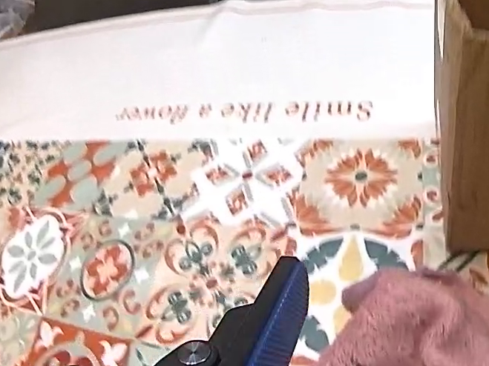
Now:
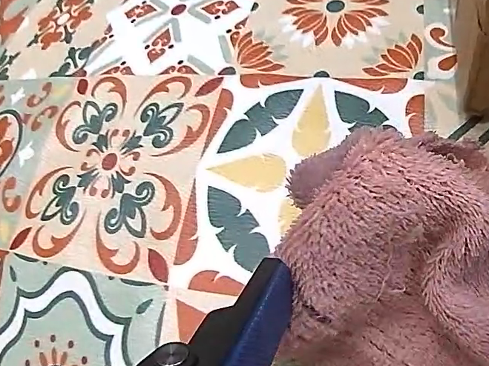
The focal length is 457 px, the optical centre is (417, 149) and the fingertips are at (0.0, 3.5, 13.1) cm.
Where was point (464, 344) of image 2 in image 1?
out of view
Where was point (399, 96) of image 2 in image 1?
[406, 241]
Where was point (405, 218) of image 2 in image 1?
[410, 312]
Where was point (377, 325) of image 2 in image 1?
out of view
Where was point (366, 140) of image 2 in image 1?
[386, 273]
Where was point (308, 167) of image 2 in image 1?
[352, 289]
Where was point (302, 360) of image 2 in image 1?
out of view
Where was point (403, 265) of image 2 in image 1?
[409, 339]
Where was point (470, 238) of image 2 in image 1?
[445, 322]
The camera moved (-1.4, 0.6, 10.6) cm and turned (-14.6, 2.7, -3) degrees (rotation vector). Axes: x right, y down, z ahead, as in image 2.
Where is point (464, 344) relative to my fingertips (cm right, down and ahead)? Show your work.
Match in image 1: out of view, so can't triangulate
Estimated depth ≈ 11.7 cm
Right of the camera ≈ 1.3 cm
Down from the camera ≈ 5.4 cm
From the fingertips = (right, down, depth) − fingertips = (1.3, 5.4, 11.7) − (0.0, 3.5, 13.1) = (1.3, 1.9, -1.4) cm
Between the fingers? maybe
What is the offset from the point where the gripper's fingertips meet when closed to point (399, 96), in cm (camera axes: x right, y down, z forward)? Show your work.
Match in image 1: (406, 241)
Lens distortion: too large to triangulate
Estimated depth ≈ 19.6 cm
Right of the camera = (x − centre x) × depth / focal length = (399 − 417) × 19.6 / 457 = -0.8 cm
Down from the camera = (y − centre y) × depth / focal length = (96 − 149) × 19.6 / 457 = -2.3 cm
From the fingertips = (right, down, depth) − fingertips = (-0.8, -2.3, 19.6) − (0.0, 3.5, 13.1) = (-0.8, -5.8, 6.5) cm
Between the fingers? no
